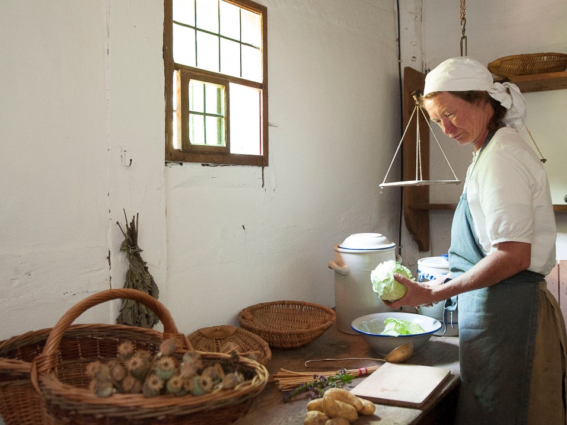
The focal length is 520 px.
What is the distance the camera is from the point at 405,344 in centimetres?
219

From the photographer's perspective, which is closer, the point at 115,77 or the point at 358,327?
the point at 115,77

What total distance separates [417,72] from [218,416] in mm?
2959

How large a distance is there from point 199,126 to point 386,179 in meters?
1.75

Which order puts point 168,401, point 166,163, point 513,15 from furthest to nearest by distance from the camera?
1. point 513,15
2. point 166,163
3. point 168,401

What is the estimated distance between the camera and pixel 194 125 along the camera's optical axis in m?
2.30

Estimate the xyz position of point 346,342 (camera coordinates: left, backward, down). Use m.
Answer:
(-0.30, -2.49, 0.63)

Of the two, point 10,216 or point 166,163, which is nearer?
point 10,216

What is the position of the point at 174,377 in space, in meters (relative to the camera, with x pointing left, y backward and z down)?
(0.25, -1.18, 0.38)

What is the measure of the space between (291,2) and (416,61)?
51.9 inches

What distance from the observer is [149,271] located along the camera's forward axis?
2.09 m

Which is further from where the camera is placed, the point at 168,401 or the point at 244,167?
the point at 244,167

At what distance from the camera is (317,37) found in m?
2.97

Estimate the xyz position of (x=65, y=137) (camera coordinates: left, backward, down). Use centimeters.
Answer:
(76, -182, -26)

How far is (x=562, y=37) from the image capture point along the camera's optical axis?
324 centimetres

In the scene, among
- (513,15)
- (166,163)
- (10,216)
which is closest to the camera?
(10,216)

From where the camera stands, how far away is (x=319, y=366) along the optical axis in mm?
2157

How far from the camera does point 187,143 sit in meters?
2.24

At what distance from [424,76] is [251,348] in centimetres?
249

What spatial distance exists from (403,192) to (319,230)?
878mm

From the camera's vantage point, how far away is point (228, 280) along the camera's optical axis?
8.08ft

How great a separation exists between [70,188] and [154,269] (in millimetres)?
473

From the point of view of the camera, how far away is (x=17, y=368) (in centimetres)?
133
